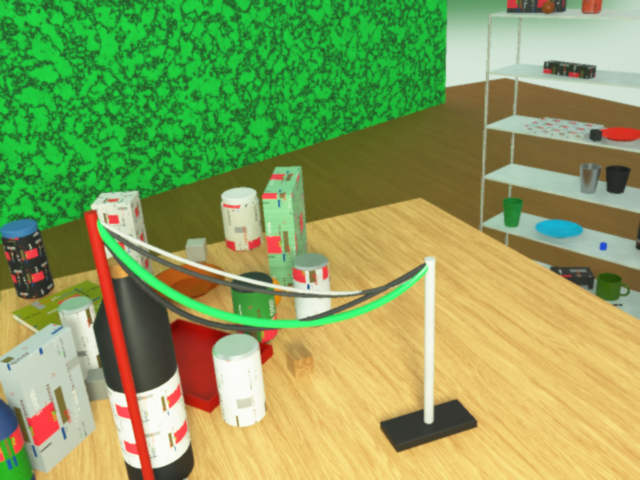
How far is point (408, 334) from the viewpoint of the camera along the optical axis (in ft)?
3.728

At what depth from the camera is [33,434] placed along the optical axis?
33.51 inches

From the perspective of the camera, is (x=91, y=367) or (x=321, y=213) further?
(x=321, y=213)

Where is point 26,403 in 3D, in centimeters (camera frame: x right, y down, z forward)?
(-37.5, 20.9, 83.0)

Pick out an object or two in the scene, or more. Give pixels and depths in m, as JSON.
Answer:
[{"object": "box", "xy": [284, 221], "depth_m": 1.269}, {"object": "block", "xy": [96, 385], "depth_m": 1.006}]

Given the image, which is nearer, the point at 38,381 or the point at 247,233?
the point at 38,381

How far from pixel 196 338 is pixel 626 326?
751 mm

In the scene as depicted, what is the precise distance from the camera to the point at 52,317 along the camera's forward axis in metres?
1.240

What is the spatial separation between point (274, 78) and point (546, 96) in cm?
278.2

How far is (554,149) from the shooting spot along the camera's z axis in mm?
4446

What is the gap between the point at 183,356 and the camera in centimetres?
111.1

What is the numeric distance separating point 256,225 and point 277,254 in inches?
8.03

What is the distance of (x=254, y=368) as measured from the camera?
908mm

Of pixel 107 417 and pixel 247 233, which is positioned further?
pixel 247 233

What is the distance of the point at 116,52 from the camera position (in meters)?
3.682

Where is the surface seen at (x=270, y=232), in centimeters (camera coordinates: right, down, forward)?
(-9.8, -1.5, 128.1)

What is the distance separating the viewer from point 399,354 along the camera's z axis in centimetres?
108.2

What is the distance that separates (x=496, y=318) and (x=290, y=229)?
423mm
